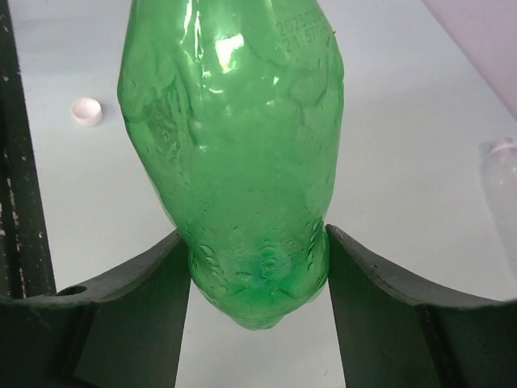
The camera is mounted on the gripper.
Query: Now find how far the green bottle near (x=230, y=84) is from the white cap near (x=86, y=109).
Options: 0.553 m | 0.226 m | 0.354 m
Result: 0.354 m
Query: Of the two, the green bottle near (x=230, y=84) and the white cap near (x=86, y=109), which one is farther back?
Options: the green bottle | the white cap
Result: the white cap
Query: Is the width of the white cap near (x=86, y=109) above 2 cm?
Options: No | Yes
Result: Yes
